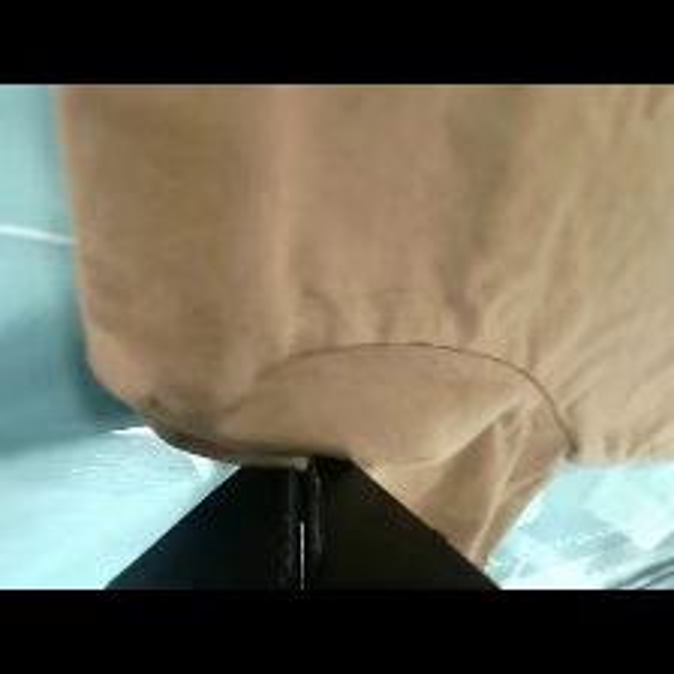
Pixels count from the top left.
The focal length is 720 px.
- From the camera's point of view, is the spot at pixel 19,221 more than 150 millimetres away?
A: Yes
B: No
- B: No
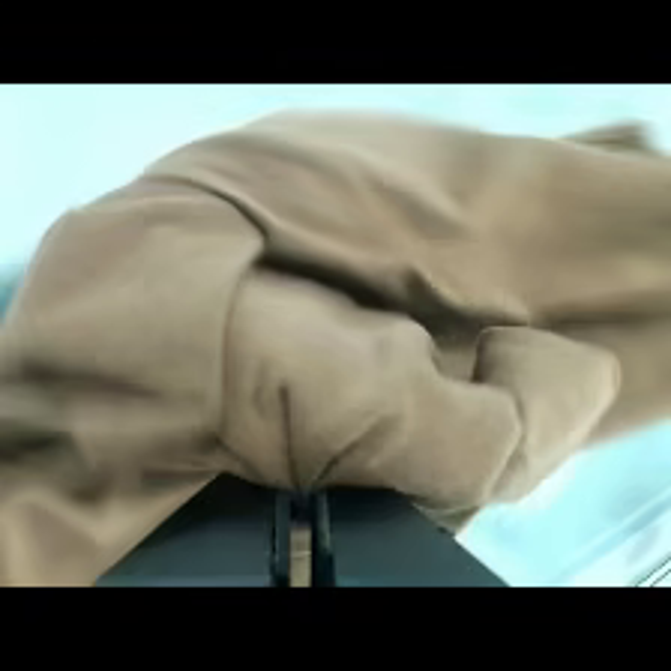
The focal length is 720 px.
- From the camera's point of view, is the spot at pixel 570,474 more than 200 millimetres away?
A: Yes
B: No
- A: Yes
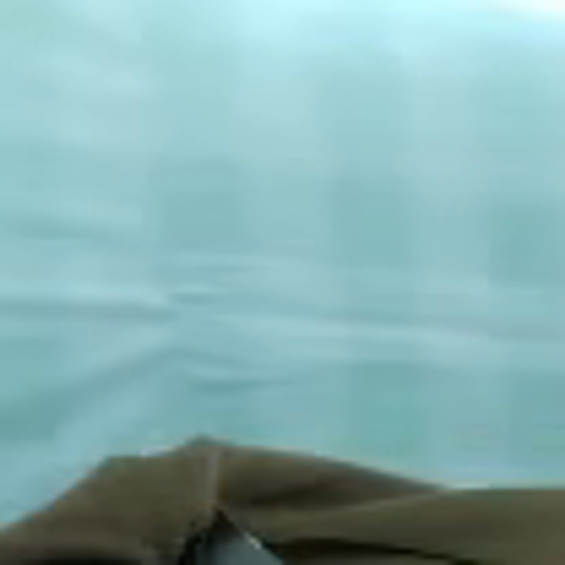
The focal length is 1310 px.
- From the camera's point of view, is the spot at pixel 268,154 more than 200 millimetres away?
A: Yes
B: No
- A: Yes
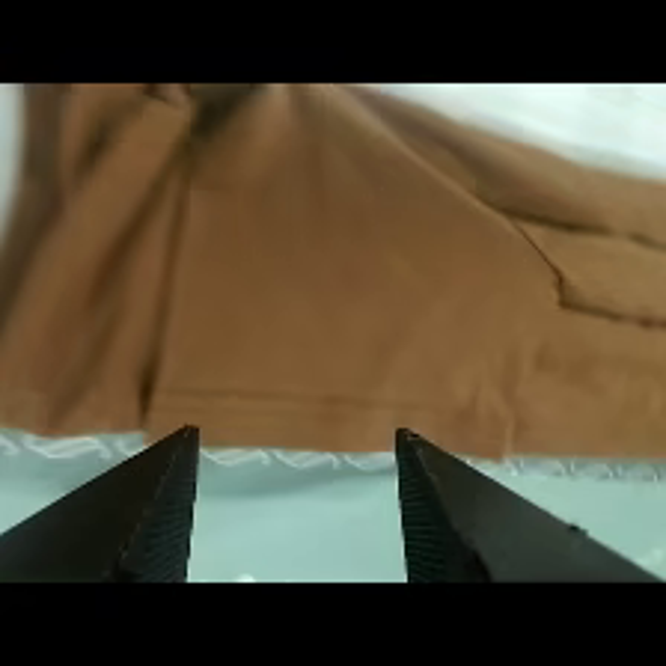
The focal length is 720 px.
- From the camera's point of view, is the spot at pixel 132,417 more than 100 millimetres away?
A: No
B: Yes
- B: Yes
